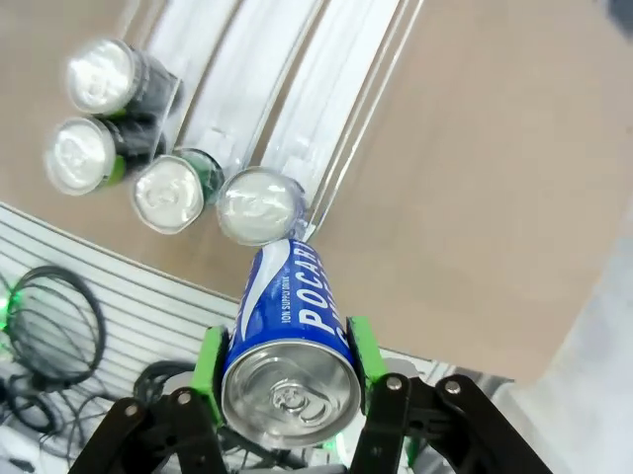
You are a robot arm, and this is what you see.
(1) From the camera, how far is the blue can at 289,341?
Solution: Approx. 11.0 centimetres.
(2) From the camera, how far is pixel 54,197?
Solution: Approx. 34.0 centimetres.
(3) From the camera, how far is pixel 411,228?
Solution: Approx. 40.2 centimetres.
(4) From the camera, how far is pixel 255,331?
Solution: Approx. 11.8 centimetres.
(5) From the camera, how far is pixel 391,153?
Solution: Approx. 37.2 centimetres.
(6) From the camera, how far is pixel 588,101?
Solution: Approx. 37.6 centimetres.
